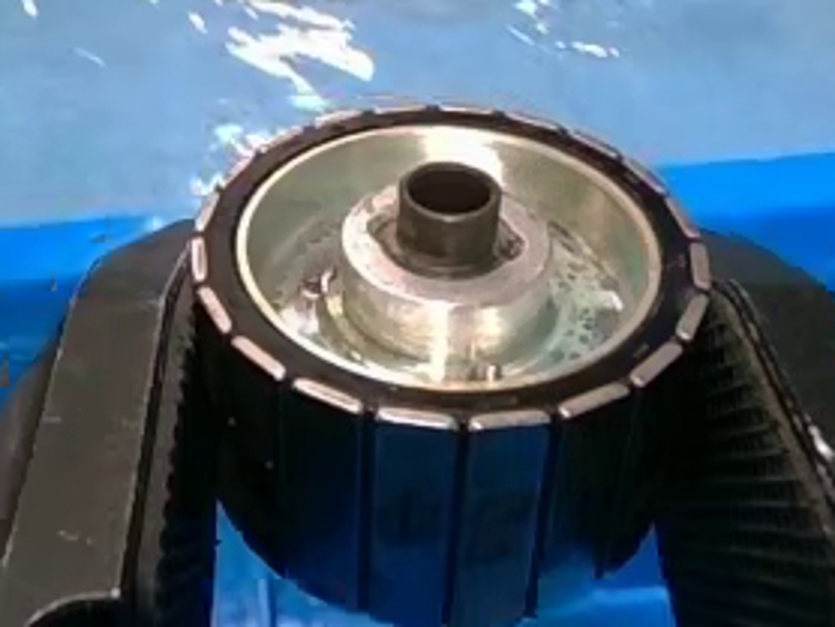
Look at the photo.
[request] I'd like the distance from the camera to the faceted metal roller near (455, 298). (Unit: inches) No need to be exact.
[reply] 3 inches
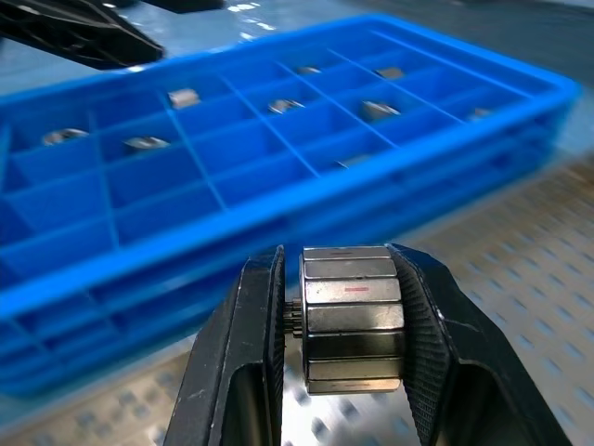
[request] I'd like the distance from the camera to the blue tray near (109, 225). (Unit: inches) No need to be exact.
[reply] 8 inches
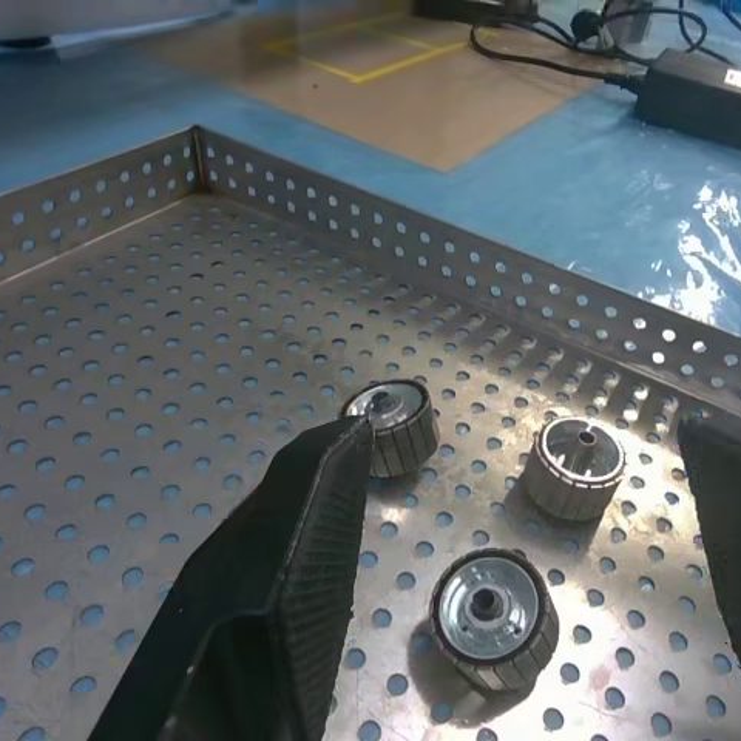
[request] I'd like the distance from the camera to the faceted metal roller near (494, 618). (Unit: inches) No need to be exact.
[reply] 7 inches
